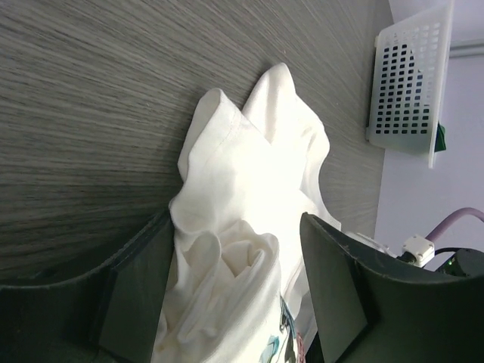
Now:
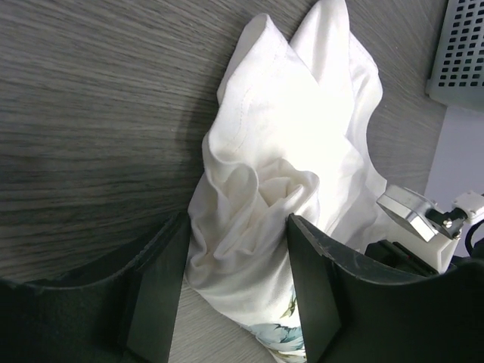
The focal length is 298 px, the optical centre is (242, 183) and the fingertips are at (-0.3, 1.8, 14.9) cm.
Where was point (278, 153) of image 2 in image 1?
[238, 214]
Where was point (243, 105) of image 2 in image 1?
[204, 175]
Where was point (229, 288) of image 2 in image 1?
out of view
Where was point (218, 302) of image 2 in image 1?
out of view
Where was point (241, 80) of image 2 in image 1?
[201, 152]
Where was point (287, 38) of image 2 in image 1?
[240, 107]
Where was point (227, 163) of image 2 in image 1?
[191, 233]
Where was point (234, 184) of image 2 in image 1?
[196, 251]
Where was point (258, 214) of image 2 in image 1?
[222, 285]
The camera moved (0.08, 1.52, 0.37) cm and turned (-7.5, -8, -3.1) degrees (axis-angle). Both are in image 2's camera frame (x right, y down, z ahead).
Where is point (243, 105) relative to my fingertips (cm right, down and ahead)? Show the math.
Same point in image 1: (204, 175)
Lens distortion: small
Corrected for the turn = (204, 175) rotated by (7.5, 8, 3.1) degrees = (247, 135)
Disparity in y = 135 - 105 = 30 px
Pixels from centre = 135 - 183 = -48 px
Depth = (focal length * move down - pixels from centre * move ahead) / disparity = (298 * 1.52 - (-48) * 0.37) / 30 = (452.96 - (-17.76)) / 30 = 470.72 / 30 = 15.7 cm
Right of the camera = (x - centre x) * depth / focal length = (243 - 242) * 15.7 / 298 = 0.1 cm
Down from the camera = (y - centre y) * depth / focal length = (105 - 183) * 15.7 / 298 = -4.1 cm
Offset = (right, down, depth) - fingertips = (0.1, -4.1, 15.7) - (-0.3, 1.8, 14.9) = (0.4, -5.9, 0.8) cm
Is that point where the fingertips would close? no
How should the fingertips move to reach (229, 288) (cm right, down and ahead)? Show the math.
Same point in image 1: out of view, so can't triangulate
Depth by eye ≈ 13.1 cm
Right of the camera = (x - centre x) * depth / focal length = (229 - 242) * 13.1 / 298 = -0.6 cm
Down from the camera = (y - centre y) * depth / focal length = (288 - 183) * 13.1 / 298 = 4.6 cm
Offset = (right, down, depth) - fingertips = (-0.6, 4.6, 13.1) - (-0.3, 1.8, 14.9) = (-0.3, 2.8, -1.8) cm
Is that point where the fingertips would close? maybe
